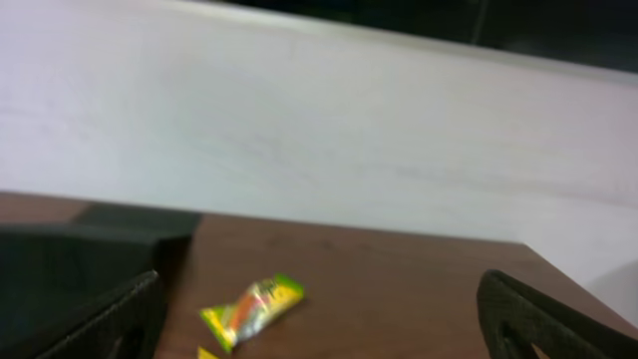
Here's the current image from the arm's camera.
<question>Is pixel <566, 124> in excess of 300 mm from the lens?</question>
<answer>Yep</answer>
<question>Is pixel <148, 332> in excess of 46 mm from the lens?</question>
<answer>Yep</answer>
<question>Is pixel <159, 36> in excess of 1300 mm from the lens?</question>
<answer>Nope</answer>
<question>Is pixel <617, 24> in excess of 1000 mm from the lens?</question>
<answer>Nope</answer>
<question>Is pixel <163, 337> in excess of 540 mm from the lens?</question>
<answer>Nope</answer>
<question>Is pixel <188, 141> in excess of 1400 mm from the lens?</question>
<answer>Nope</answer>
